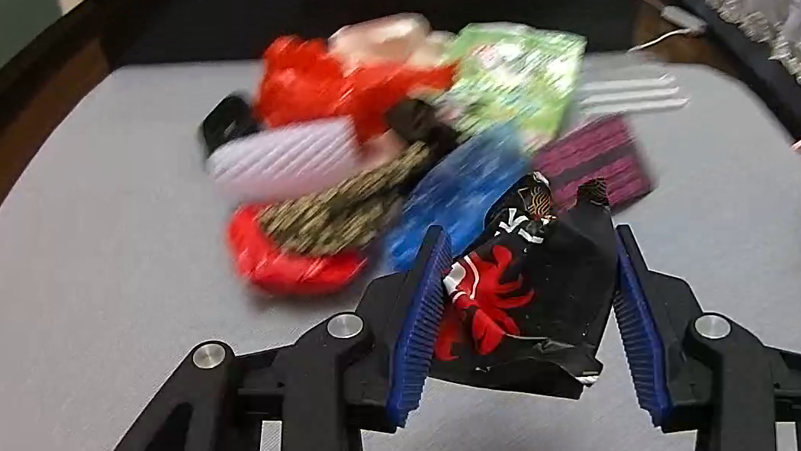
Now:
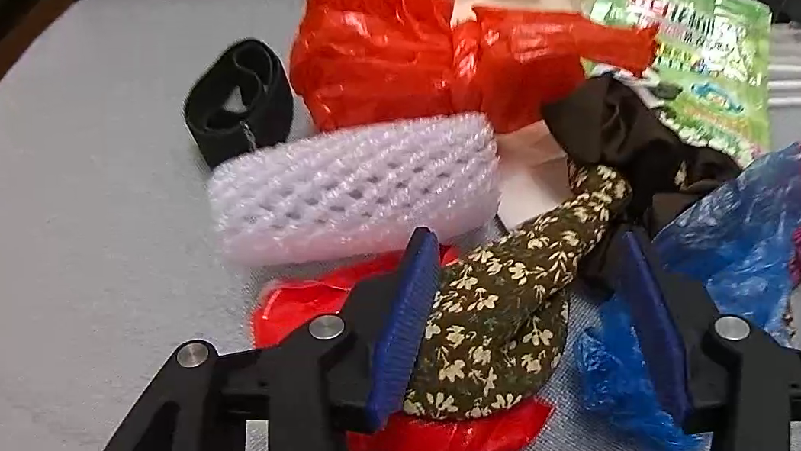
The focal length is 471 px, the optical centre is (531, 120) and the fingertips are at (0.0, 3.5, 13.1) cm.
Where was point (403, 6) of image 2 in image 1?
[314, 66]
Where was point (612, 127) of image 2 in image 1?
[417, 123]
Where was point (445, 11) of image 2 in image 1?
[338, 68]
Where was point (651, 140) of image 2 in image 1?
[435, 127]
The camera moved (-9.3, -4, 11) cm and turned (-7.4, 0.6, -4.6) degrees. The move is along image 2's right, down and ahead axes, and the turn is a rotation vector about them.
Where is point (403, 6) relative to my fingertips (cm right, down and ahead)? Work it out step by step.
Same point in image 1: (314, 66)
Lens distortion: too large to triangulate
Depth by eye ≈ 15.7 cm
Right of the camera ≈ -4.5 cm
Down from the camera ≈ -4.0 cm
Offset = (right, down, depth) - fingertips = (-4.5, -4.0, 15.7) - (0.0, 3.5, 13.1) = (-4.5, -7.5, 2.6) cm
Would closing now pinch that exact spot? no
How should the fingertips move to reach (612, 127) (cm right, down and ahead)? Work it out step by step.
Same point in image 1: (417, 123)
Lens distortion: small
Without the rotation = (417, 123) rotated by (7.4, -0.6, 4.6) degrees = (413, 52)
Disparity in x = 413 - 612 = -199 px
Pixels from centre = 413 - 531 = -118 px
Depth = (focal length × move right - pixels from centre × move ahead) / disparity = (471 × (-9.3) - (-118) × 11) / (-199) = (-4380.3 - (-1298)) / (-199) = -3082.3 / (-199) = 15.5 cm
Right of the camera = (x - centre x) × depth / focal length = (612 - 531) × 15.5 / 471 = 2.7 cm
Down from the camera = (y - centre y) × depth / focal length = (127 - 120) × 15.5 / 471 = 0.2 cm
Offset = (right, down, depth) - fingertips = (2.7, 0.2, 15.5) - (0.0, 3.5, 13.1) = (2.7, -3.3, 2.4) cm
Would closing now pinch that exact spot? no
